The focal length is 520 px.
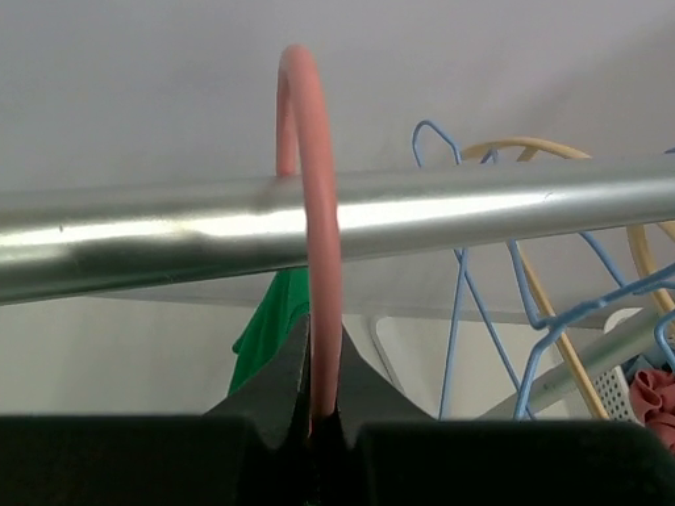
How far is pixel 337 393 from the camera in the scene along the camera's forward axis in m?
0.09

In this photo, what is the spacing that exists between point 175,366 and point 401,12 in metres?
0.45

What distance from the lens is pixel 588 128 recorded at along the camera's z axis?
49.5 cm

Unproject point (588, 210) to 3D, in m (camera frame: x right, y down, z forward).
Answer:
(0.068, -0.011, 0.141)

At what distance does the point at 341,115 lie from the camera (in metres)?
0.46

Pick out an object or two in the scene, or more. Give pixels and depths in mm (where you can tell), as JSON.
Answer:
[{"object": "blue hangers", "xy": [453, 327]}, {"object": "pink hanger", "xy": [308, 207]}, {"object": "rail", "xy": [96, 242], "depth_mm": 94}]

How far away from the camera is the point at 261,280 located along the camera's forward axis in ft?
2.12

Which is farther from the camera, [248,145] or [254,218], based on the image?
[248,145]

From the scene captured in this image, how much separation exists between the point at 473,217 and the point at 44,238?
0.09m

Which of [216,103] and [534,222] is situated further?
[216,103]

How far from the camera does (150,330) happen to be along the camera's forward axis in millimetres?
625

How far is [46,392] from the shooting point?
552 mm

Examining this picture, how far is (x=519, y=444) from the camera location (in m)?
0.03

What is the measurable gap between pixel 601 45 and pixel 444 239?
390mm

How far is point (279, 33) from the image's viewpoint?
38.9 centimetres

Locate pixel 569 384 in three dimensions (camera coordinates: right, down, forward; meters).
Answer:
(0.170, 0.097, 0.378)

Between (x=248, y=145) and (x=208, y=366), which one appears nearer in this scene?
(x=248, y=145)

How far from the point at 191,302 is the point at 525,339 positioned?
0.48m
